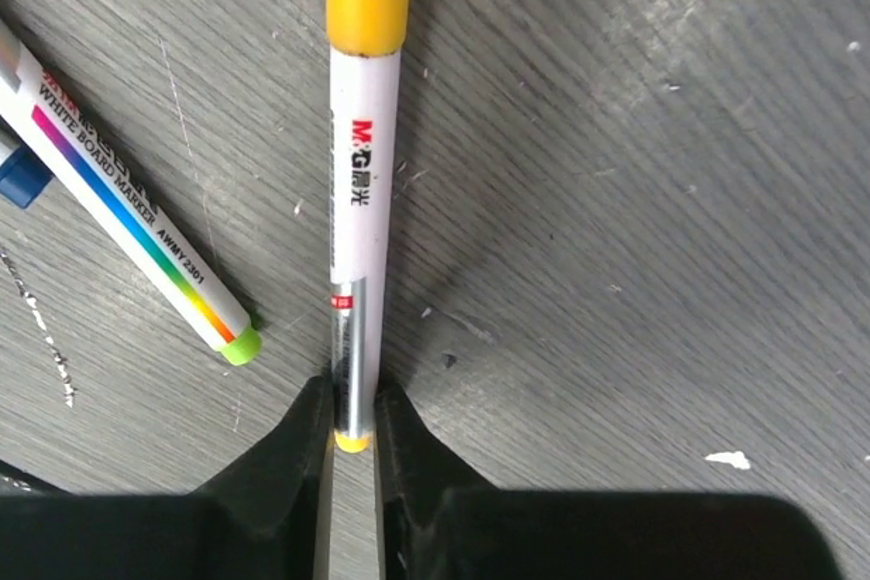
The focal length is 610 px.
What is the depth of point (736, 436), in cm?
13.8
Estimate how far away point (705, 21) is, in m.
0.08
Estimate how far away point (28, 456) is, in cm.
21.4
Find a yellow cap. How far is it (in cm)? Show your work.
Position in the image: (361, 14)
Edge pixels: (326, 13), (406, 13)
Size in pixels = 406 - 326 = 80 px
True size ~ 1.1 cm
Distance from the camera = focal length * true size / size in pixels = 610 * 1.1 / 80 = 8.4 cm
